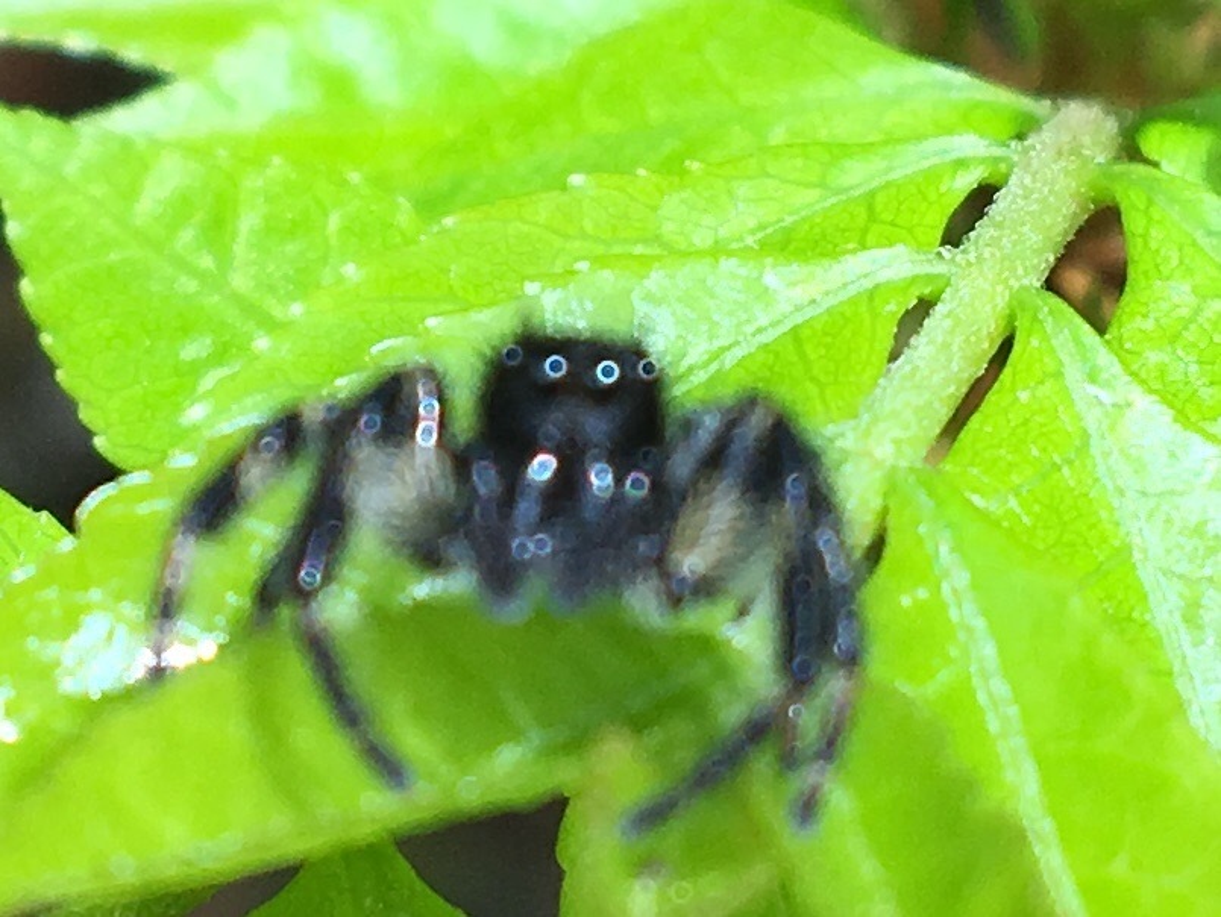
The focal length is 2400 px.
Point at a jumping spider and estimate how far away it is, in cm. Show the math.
Pixel: (560, 522)
Endpoints: (220, 473), (851, 570)
Size in the image = sqrt((851 - 220)^2 + (570 - 473)^2) = 638 px
Physical size: about 1.0 cm
Distance = focal length * physical size / size in the image = 2400 * 1.0 / 638 = 3.8 cm
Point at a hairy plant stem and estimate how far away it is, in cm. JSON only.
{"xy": [973, 306], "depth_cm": 3.9}
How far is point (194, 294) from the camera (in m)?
0.040
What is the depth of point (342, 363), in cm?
3.7
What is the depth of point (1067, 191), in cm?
4.3
